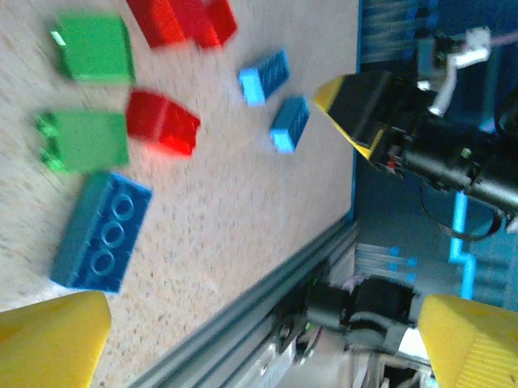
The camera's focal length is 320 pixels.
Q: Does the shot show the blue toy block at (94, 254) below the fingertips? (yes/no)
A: no
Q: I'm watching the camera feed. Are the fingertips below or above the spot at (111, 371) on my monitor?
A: above
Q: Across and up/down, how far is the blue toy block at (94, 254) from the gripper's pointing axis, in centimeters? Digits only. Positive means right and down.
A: [-9.0, 3.1]
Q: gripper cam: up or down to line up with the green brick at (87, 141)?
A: up
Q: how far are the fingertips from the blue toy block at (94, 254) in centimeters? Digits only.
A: 11.5
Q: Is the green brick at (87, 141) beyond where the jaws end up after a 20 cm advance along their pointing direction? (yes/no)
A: no
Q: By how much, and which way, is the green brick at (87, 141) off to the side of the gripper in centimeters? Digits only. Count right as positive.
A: -9.3
